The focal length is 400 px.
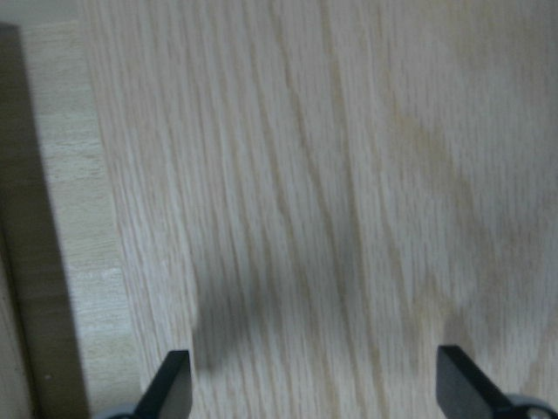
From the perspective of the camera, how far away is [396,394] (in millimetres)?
156

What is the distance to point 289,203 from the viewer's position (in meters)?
0.146

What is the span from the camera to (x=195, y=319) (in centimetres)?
15.2

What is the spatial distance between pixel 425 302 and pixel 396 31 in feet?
0.320

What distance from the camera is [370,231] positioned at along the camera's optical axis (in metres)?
0.147

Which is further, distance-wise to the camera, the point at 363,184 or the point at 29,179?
the point at 29,179

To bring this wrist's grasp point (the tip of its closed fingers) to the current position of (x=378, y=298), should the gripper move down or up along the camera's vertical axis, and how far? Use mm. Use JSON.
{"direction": "up", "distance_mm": 26}

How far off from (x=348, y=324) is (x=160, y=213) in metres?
0.081

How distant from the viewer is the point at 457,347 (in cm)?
13.9

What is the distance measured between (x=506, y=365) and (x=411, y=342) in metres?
0.038

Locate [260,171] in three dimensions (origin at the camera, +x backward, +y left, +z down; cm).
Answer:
(-14.4, 0.9, -1.3)

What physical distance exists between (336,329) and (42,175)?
0.721ft

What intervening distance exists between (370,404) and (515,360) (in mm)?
58

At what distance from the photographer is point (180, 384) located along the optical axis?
130 millimetres

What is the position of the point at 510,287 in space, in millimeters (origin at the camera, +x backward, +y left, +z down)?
(-150, -84, 30)

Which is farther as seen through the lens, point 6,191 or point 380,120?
point 6,191

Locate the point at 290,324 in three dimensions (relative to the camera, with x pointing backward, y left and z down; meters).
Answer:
(-0.152, -0.002, 0.044)

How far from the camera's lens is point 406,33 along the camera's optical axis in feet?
0.450

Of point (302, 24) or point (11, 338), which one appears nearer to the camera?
point (302, 24)

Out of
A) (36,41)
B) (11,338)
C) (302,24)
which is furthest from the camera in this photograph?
(11,338)

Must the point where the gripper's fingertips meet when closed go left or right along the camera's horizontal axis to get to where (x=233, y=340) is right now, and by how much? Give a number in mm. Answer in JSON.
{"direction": "left", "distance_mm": 30}

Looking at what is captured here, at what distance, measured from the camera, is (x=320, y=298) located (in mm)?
151

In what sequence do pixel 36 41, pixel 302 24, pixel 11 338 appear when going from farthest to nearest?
1. pixel 11 338
2. pixel 36 41
3. pixel 302 24

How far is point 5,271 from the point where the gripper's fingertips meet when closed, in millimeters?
227

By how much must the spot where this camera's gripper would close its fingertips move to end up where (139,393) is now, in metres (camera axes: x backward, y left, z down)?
(-0.125, 0.114, 0.072)

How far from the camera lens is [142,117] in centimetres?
14.1

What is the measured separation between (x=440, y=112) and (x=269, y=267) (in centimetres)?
8.2
